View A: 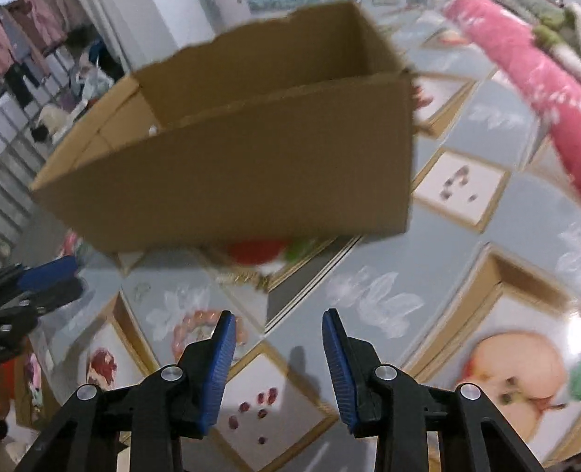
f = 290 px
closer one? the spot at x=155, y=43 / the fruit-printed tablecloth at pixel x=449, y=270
the fruit-printed tablecloth at pixel x=449, y=270
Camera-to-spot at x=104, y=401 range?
around 60 millimeters
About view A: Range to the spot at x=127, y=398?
around 65 millimeters
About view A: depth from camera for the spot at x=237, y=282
around 197 millimeters
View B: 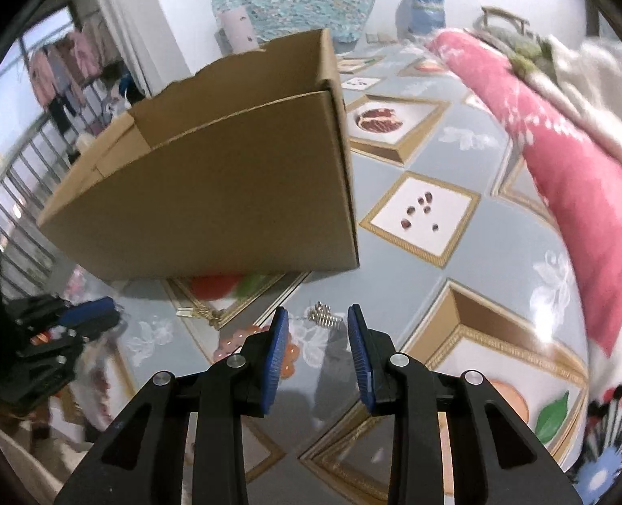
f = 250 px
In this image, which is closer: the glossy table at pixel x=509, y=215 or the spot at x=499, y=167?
the glossy table at pixel x=509, y=215
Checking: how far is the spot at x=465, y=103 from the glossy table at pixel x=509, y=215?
around 174 millimeters
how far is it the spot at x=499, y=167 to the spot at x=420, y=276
around 123 millimeters
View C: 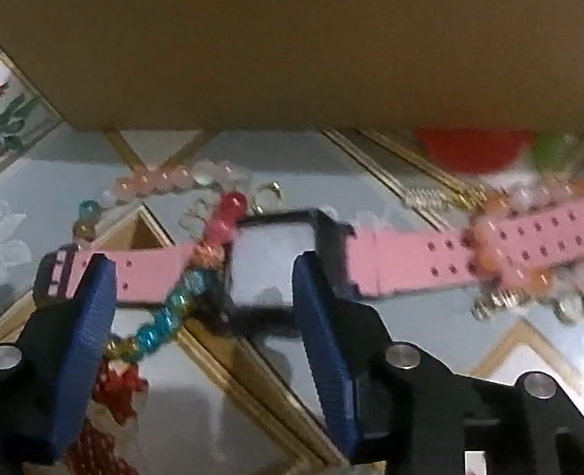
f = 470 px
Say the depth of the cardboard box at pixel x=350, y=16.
around 126 millimeters
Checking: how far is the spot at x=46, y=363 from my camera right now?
around 77 millimeters
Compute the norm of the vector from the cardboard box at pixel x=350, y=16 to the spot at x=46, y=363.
around 118 millimeters
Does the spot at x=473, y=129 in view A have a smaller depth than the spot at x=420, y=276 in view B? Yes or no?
no
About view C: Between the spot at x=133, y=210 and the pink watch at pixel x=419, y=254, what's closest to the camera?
the pink watch at pixel x=419, y=254
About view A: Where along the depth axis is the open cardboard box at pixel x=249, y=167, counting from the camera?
around 143 millimeters
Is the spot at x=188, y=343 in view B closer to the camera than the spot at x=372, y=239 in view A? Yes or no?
yes
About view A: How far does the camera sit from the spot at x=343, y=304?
around 167 millimeters
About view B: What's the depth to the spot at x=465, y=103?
around 208 millimeters
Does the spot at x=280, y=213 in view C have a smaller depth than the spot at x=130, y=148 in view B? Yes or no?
yes
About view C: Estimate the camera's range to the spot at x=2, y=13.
around 138 millimeters
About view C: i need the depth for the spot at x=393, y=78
around 148 millimeters
